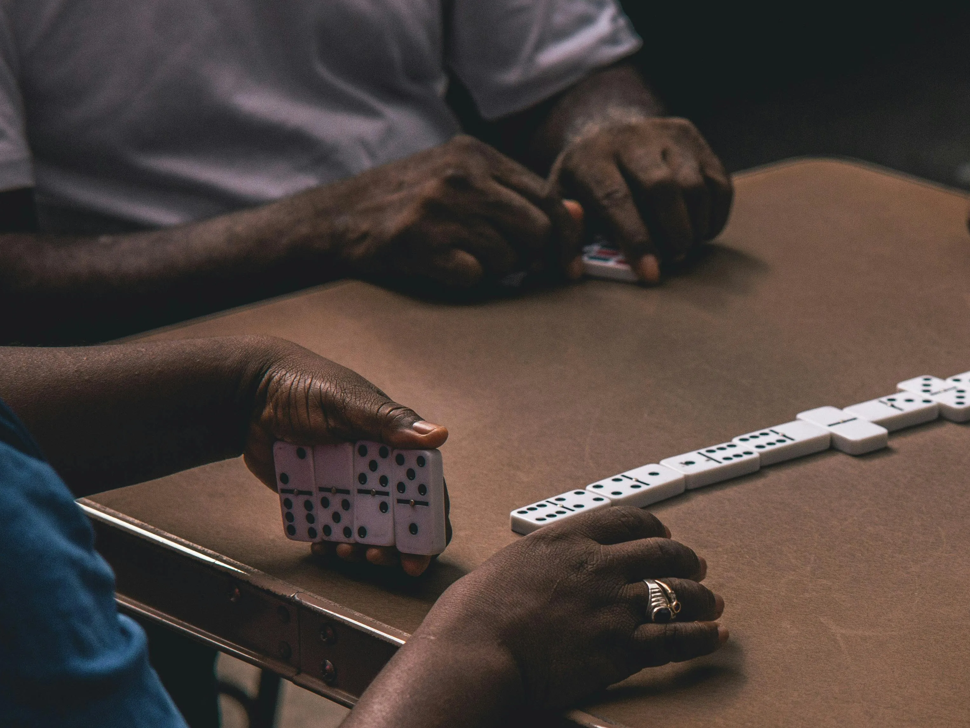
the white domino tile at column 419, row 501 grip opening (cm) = 2.7
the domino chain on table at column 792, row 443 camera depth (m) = 1.399
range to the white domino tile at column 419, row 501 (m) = 1.232
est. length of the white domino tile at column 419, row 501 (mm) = 53
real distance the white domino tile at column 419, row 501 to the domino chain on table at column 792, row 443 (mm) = 253
